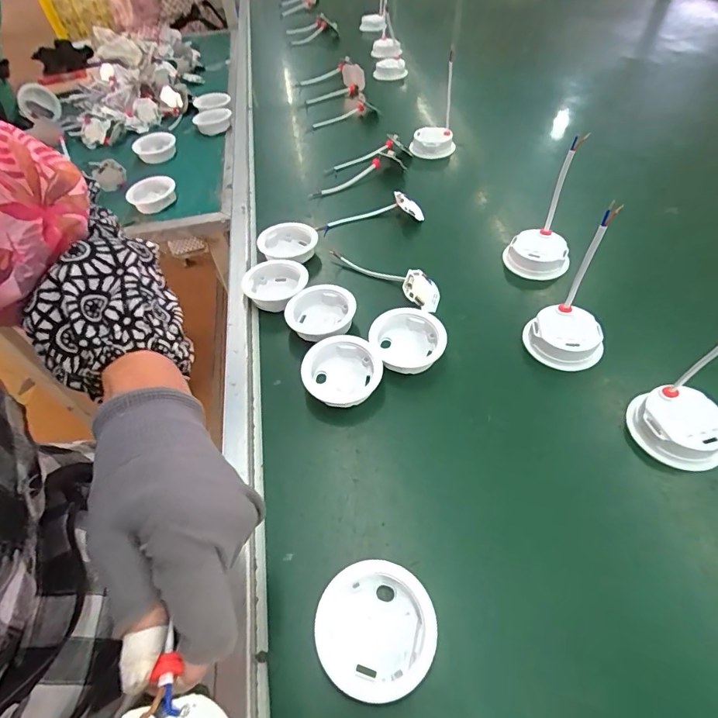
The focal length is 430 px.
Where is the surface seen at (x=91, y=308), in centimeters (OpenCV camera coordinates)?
(-16.6, -3.1, 26.9)

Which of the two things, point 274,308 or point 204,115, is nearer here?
point 274,308

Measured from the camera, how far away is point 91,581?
32.3 centimetres

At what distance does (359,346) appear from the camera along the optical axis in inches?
16.19

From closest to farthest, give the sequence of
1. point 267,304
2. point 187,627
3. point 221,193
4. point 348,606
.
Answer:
point 187,627
point 348,606
point 267,304
point 221,193

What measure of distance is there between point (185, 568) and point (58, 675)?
203mm

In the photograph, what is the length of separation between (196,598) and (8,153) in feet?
0.935

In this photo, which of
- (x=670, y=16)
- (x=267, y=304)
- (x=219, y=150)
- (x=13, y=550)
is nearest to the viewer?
(x=13, y=550)

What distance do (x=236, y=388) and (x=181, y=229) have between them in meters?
0.347

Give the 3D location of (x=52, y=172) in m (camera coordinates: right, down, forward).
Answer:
(-0.192, -0.117, 0.272)

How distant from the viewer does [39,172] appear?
0.269 m

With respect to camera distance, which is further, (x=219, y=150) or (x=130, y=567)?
(x=219, y=150)

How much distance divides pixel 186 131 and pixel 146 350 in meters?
0.727

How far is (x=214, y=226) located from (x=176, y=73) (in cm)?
59.1

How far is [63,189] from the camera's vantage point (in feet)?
0.903

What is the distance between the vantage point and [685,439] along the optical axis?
0.342 metres

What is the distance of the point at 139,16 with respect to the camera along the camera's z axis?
126.4 cm

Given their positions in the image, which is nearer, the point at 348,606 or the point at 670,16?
the point at 348,606

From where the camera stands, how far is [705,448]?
0.338 metres

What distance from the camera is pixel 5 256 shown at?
0.267 m

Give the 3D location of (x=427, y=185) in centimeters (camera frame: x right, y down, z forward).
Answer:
(10.2, -25.9, 64.9)

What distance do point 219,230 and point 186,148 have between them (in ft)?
0.851

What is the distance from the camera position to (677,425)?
1.142ft
